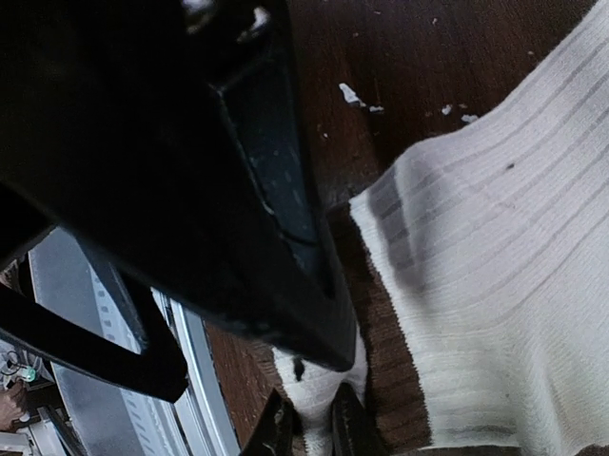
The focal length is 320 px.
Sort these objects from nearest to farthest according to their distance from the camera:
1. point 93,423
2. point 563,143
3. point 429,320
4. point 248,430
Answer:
point 563,143, point 429,320, point 248,430, point 93,423

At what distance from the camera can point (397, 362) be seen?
86mm

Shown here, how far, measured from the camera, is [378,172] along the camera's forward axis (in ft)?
0.295

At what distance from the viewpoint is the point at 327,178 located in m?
0.099

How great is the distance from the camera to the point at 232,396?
5.30 inches

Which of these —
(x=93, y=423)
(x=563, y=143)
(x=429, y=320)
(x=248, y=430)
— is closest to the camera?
(x=563, y=143)

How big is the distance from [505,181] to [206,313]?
70 mm

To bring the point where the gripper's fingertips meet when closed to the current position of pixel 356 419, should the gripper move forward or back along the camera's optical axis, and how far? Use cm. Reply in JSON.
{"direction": "back", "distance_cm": 2.2}

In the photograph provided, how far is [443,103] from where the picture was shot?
0.255 ft

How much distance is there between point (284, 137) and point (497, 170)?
51 mm

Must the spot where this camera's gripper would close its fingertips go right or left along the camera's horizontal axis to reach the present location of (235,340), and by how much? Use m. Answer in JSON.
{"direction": "left", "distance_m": 0.032}

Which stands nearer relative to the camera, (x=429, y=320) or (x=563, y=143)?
(x=563, y=143)

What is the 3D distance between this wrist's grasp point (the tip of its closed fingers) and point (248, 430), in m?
0.065

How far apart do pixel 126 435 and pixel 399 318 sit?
0.300 m

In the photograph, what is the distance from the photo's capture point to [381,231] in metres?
0.088

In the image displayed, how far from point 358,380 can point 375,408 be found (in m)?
0.013

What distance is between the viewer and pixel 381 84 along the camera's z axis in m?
0.087

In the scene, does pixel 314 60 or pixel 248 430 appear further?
pixel 248 430

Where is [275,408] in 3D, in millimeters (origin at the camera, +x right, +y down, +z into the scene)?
(-9, 48, 76)

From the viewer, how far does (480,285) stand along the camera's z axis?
0.231 feet

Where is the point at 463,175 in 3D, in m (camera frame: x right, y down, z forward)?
(0.038, -0.012, 0.072)

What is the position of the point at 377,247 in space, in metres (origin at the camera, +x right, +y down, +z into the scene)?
(0.019, 0.006, 0.089)

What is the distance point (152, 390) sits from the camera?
0.242 feet

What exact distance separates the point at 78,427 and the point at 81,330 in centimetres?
57.6

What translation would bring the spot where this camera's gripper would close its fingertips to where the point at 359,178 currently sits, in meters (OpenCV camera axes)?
(0.013, -0.069, 0.001)

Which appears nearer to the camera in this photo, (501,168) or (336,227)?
(501,168)
